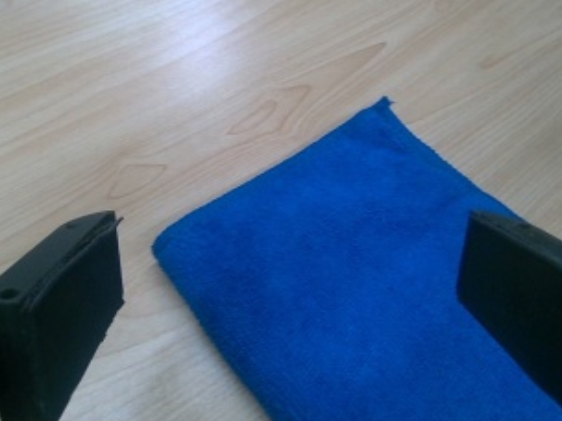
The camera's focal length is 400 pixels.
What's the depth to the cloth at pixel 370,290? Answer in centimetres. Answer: 17.3 cm
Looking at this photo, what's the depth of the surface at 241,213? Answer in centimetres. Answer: 18.1 cm
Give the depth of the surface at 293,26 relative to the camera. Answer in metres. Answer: 0.266 m
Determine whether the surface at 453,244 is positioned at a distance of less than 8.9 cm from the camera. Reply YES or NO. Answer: NO
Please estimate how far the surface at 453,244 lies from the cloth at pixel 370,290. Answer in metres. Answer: 0.049 m
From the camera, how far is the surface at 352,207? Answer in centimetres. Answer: 19.3 cm
